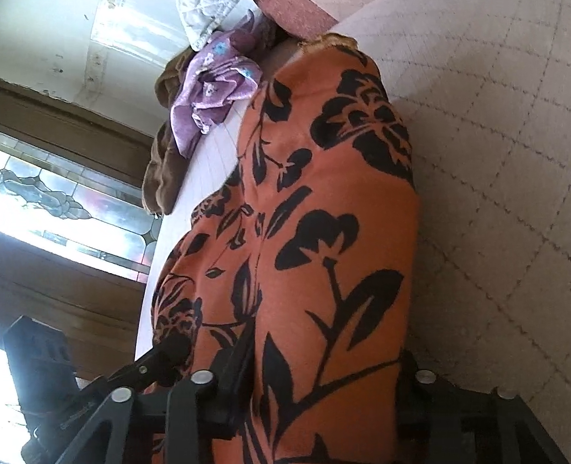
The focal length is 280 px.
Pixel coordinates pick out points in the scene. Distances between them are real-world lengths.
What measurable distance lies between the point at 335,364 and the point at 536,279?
0.082 meters

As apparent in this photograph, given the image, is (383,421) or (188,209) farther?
(188,209)

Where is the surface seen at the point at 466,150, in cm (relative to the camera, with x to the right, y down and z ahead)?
(8.9, -4.3, 11.5)

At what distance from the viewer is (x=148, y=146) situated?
1045mm

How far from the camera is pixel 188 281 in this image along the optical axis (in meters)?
0.199

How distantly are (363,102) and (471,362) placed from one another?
0.122 meters

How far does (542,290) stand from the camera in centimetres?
6.8

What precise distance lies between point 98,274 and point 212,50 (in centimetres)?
84.2

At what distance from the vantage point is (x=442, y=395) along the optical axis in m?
0.061

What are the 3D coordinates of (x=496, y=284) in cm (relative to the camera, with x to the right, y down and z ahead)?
(8.2, 2.0, 8.6)

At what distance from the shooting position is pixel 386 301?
7.5 centimetres

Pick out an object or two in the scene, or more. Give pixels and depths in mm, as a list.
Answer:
- garment (328, 224): 86 mm

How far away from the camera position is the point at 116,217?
3.089ft

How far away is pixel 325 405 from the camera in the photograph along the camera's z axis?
63mm

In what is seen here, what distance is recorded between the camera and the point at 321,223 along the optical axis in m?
0.088

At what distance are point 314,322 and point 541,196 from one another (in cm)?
10.4

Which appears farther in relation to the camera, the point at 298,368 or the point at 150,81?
the point at 150,81

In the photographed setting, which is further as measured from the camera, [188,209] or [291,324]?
[188,209]
